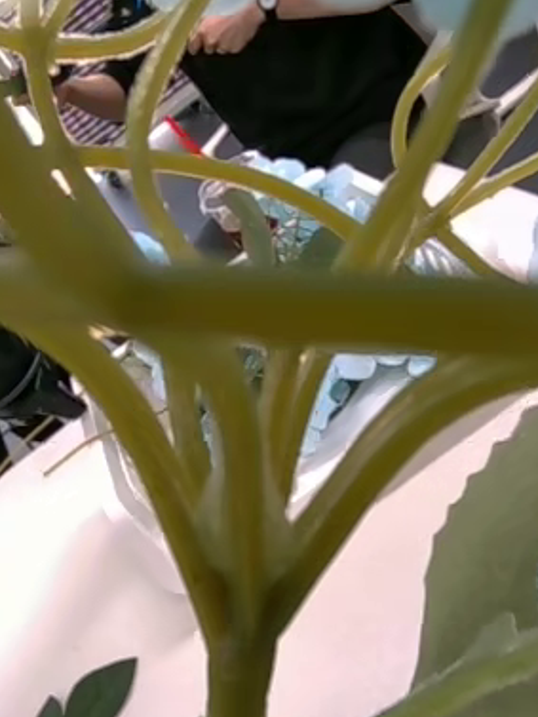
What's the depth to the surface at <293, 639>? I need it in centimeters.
55.3 cm
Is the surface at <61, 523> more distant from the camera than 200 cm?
Nope
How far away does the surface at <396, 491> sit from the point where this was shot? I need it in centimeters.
60.3 cm
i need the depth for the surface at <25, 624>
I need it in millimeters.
723 mm
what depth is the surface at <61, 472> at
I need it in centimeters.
89.8 cm
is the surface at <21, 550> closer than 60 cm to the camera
Nope
